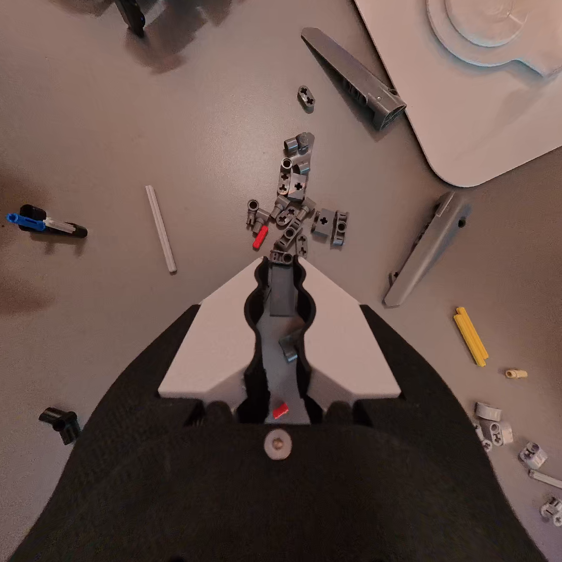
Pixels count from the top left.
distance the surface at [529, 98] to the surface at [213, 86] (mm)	232
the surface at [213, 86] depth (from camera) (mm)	157
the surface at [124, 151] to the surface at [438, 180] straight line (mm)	216
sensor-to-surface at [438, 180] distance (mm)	172
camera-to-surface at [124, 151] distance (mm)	150
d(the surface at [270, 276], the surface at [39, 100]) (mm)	179
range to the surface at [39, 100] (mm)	146
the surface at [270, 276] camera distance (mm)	155
